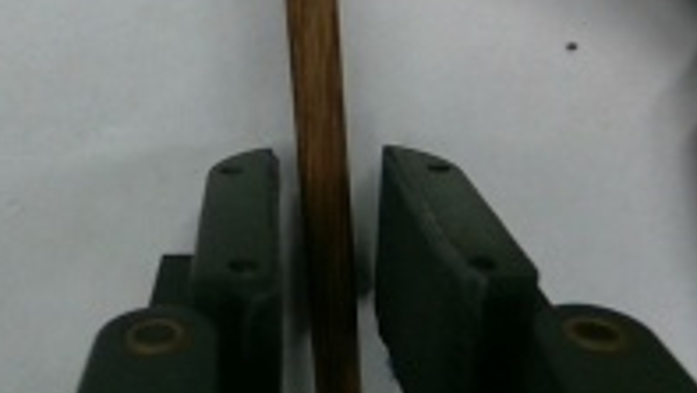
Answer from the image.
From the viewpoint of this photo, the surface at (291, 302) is 3.8 inches away.
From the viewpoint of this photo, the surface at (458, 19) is 4.4 inches away.
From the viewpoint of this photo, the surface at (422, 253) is 3.2 inches away.
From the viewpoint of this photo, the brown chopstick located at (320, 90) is 3.5 inches away.
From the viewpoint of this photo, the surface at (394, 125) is 4.4 inches away.
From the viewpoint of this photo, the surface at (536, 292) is 2.9 inches away.
